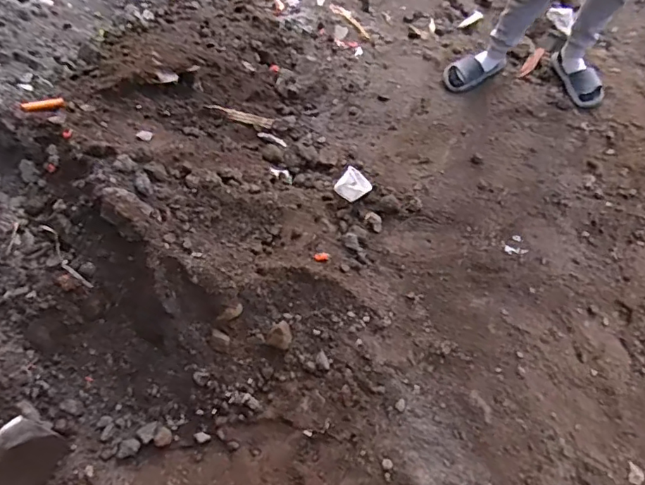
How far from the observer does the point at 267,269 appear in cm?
139.4

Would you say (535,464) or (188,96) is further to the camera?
(188,96)

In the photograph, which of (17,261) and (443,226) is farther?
(443,226)

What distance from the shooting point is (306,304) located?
1402 mm

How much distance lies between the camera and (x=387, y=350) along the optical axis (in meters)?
1.42

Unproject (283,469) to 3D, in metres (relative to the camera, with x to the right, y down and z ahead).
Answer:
(-0.097, 0.566, 1.291)

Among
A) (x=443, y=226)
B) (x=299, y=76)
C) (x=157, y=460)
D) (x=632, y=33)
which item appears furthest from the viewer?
(x=632, y=33)

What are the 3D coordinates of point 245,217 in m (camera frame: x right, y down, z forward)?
(-0.217, -0.070, 1.457)

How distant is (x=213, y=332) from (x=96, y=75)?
0.84 meters

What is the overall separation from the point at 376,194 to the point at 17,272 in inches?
40.93

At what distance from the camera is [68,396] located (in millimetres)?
1304

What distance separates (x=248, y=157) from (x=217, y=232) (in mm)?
337

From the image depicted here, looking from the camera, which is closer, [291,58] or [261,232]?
[261,232]

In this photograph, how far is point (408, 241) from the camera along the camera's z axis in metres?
1.60

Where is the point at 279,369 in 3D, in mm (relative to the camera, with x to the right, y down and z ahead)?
(-115, 337, 1375)

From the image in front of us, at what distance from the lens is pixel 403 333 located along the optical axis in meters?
1.44

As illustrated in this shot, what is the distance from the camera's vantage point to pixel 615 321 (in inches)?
58.99

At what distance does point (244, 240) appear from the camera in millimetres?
1444

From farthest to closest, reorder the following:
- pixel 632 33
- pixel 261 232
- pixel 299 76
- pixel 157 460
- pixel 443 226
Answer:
1. pixel 632 33
2. pixel 299 76
3. pixel 443 226
4. pixel 261 232
5. pixel 157 460

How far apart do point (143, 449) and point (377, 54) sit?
62.75 inches

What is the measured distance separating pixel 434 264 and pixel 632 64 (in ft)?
3.99

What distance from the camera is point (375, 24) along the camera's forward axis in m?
2.13

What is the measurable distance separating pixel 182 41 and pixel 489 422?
4.925ft
